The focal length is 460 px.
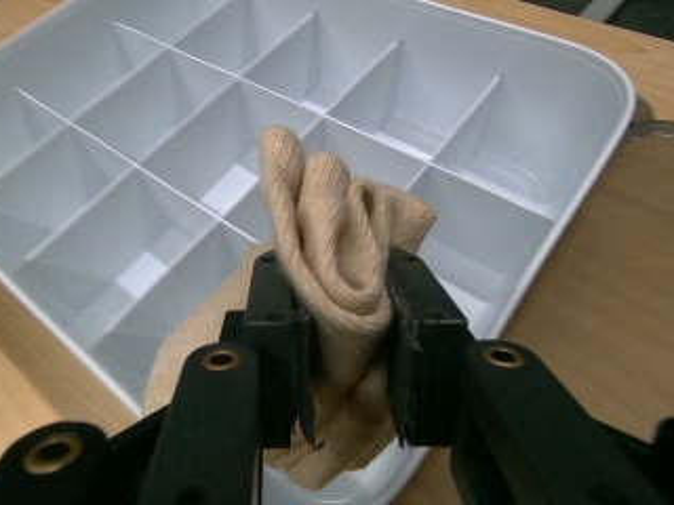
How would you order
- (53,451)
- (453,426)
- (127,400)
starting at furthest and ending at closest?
(127,400)
(453,426)
(53,451)

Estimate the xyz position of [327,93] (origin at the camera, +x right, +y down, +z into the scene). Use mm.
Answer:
(-7, -115, 331)

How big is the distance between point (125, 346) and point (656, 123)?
0.319 meters

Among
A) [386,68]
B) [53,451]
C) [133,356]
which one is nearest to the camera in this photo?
[53,451]

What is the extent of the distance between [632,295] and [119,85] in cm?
30.9

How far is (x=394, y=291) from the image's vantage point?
0.085m

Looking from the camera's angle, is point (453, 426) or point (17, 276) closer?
point (453, 426)

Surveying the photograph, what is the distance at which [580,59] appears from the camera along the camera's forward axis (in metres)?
0.223

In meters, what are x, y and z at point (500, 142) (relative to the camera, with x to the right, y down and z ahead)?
(0.095, -0.065, 0.277)

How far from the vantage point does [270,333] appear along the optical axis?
7.0 cm

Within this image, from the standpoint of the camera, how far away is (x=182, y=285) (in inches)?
8.15

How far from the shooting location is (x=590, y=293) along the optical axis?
0.783 ft

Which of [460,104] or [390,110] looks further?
[390,110]

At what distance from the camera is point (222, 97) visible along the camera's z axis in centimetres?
26.0

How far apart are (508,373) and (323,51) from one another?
29.4 cm

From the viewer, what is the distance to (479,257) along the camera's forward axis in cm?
24.4

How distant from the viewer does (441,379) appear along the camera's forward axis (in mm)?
73

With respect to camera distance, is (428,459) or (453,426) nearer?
(453,426)

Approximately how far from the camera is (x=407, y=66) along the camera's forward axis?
0.927 feet

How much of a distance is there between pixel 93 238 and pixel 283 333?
0.196m

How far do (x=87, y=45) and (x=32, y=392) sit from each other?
220mm

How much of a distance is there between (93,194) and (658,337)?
321 millimetres

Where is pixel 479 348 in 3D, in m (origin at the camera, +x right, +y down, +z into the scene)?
(0.021, 0.014, 0.070)
